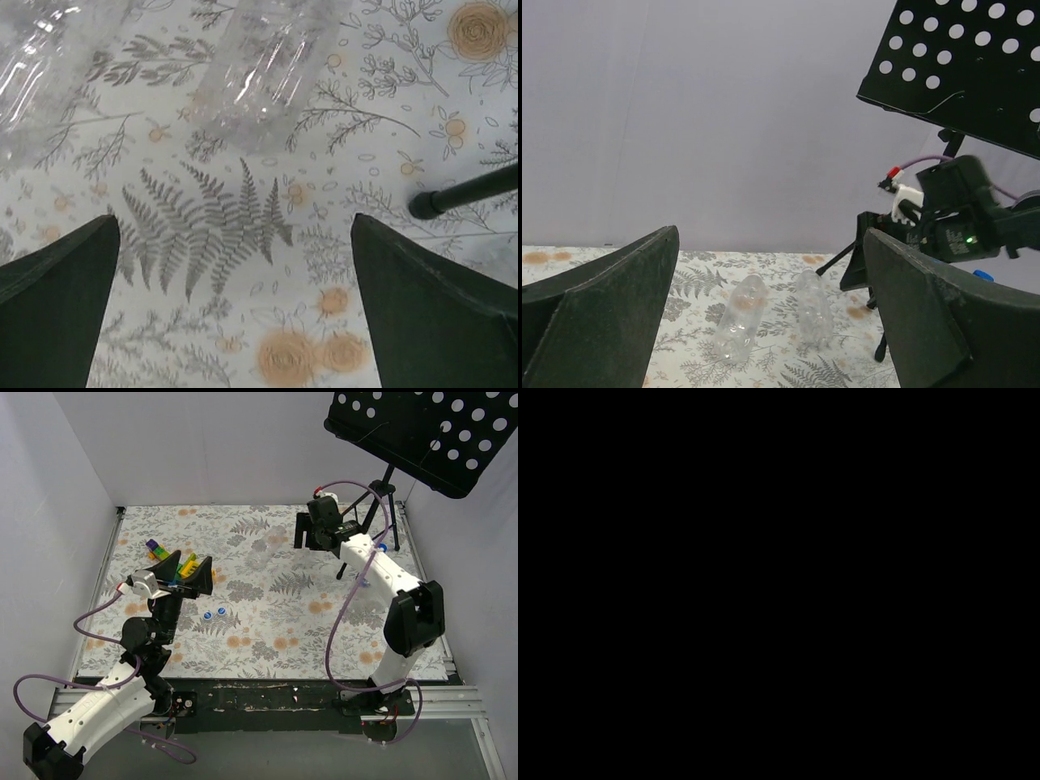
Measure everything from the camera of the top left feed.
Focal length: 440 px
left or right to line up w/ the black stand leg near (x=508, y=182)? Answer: Right.
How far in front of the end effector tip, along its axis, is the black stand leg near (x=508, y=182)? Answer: About 5.5 cm.
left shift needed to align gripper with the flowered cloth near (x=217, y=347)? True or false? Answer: True.
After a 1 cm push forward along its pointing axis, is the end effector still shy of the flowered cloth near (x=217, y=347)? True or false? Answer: True.
